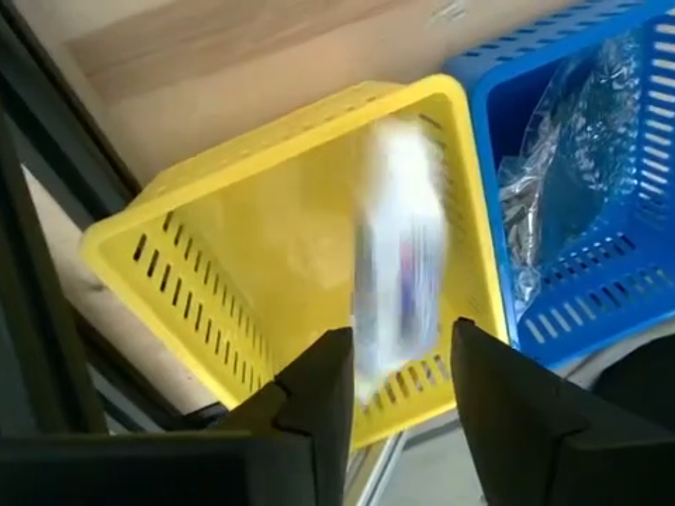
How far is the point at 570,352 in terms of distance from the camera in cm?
21.0

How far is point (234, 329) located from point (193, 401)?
3.44 inches

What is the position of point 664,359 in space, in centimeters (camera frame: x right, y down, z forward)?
(50.3, 16.4, 67.1)

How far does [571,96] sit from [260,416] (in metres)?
0.190

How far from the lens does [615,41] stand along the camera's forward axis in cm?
17.9

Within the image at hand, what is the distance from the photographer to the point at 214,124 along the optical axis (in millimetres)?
172

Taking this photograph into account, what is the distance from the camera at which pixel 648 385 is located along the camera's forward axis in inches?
25.65

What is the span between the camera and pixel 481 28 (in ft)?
0.562

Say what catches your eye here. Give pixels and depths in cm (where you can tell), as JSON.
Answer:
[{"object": "small white tube", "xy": [395, 281]}, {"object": "yellow bin", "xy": [256, 241], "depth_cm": 20.3}, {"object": "blue bin", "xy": [665, 167], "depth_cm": 20.3}]

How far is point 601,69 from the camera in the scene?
0.185 metres

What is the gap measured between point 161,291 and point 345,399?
3.78 inches

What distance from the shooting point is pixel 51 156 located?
151 millimetres

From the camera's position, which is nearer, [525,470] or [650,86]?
[525,470]

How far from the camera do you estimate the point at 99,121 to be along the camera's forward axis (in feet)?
0.537

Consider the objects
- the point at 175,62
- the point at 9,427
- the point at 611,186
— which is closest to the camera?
the point at 9,427

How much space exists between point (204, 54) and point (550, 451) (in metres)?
0.155

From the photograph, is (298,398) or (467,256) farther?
(467,256)

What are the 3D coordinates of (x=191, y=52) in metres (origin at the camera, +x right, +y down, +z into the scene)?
(-0.049, -0.068, 0.157)
